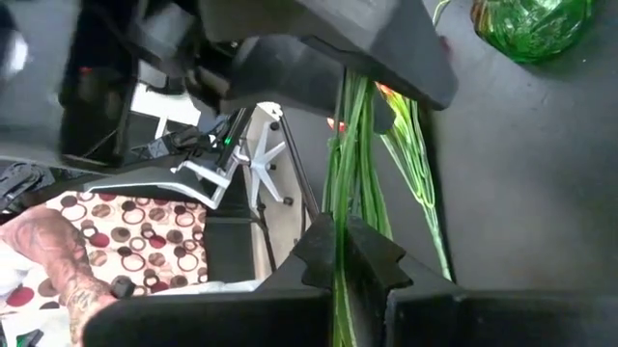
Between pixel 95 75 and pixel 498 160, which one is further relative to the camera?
pixel 498 160

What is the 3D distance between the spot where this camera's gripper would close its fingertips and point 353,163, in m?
0.022

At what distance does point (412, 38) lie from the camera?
0.091 m

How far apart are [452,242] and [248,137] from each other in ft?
7.430

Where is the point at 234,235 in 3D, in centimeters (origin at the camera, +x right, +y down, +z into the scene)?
(-61.0, 46.9, 234.7)

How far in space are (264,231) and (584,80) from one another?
86.92 inches

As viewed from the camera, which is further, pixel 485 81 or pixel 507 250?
pixel 485 81

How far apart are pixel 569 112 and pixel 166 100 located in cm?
347.9

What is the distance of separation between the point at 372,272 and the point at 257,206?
2360 millimetres

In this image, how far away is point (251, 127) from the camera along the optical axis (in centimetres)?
248.4

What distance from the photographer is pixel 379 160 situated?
1.184ft

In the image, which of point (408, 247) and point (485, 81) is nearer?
point (485, 81)

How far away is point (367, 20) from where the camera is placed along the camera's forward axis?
0.084 metres

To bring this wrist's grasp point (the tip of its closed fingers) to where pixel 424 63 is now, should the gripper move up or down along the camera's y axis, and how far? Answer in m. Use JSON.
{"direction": "up", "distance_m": 0.052}

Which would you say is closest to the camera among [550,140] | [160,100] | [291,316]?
[291,316]

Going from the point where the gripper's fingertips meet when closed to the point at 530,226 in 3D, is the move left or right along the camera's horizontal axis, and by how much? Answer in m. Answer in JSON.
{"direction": "right", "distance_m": 0.148}

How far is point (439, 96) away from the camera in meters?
0.100

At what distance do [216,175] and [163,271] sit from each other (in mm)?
733

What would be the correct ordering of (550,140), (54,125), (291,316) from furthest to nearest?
1. (550,140)
2. (54,125)
3. (291,316)

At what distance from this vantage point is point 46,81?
0.248 feet

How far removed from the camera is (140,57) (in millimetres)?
113

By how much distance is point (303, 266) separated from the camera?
6.7 centimetres

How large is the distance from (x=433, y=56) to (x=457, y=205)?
0.212m

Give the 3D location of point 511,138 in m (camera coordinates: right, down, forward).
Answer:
(0.157, -0.028, 0.248)

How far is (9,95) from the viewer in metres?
0.072

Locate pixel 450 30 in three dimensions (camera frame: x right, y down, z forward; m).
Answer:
(0.133, -0.142, 0.307)

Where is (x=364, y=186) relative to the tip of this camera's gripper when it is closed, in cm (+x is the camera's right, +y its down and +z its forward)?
(0.7, -1.4, 0.2)
